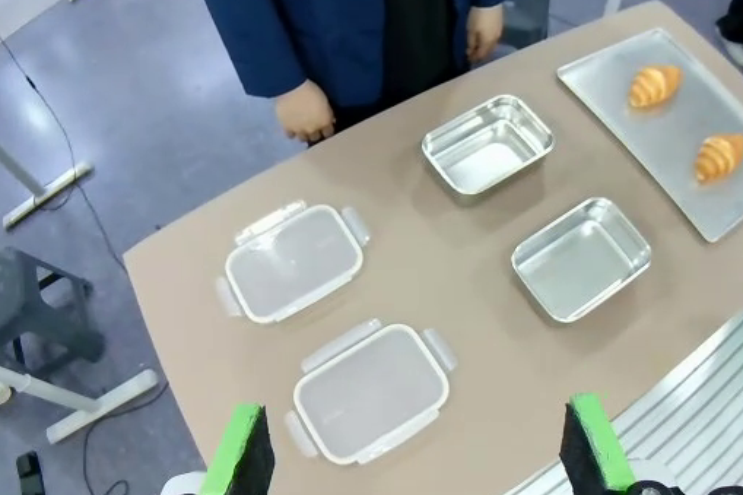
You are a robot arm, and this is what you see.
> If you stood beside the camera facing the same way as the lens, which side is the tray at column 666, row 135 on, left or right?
Right
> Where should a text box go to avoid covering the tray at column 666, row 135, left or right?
Left
